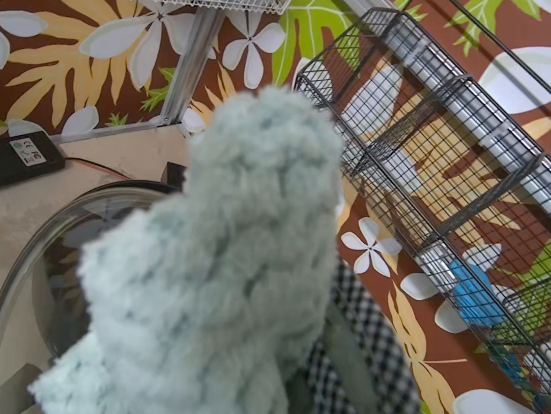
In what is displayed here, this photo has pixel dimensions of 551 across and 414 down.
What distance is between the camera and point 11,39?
42.1 cm

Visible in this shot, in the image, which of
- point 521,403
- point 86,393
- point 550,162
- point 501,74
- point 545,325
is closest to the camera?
point 86,393

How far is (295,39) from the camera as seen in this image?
0.58 metres

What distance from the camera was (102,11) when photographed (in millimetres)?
496

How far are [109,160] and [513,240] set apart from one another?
625 millimetres

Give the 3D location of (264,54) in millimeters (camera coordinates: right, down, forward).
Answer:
(-25, -250, 617)

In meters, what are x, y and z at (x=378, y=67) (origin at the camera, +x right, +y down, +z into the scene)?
(0.138, -0.179, 0.513)

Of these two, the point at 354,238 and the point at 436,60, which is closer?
the point at 436,60

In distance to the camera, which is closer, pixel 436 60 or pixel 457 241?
pixel 436 60

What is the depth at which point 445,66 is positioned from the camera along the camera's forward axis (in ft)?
1.45

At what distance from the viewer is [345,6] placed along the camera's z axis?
521 mm

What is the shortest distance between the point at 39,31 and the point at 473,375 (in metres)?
0.80

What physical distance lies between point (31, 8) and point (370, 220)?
572 millimetres

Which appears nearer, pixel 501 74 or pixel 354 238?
pixel 501 74

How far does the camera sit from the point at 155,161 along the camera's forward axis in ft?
2.11

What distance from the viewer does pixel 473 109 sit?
17.16 inches

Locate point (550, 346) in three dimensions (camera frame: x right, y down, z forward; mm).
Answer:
(347, 170, 478)

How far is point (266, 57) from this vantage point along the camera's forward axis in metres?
0.62

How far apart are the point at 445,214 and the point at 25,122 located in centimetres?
68.4

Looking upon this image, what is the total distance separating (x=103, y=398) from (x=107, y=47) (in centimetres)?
60.7

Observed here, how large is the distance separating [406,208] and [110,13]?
530 mm

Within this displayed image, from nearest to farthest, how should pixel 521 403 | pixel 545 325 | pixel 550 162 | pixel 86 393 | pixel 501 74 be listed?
pixel 86 393 < pixel 550 162 < pixel 501 74 < pixel 545 325 < pixel 521 403

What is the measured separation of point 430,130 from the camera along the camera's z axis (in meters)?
0.50
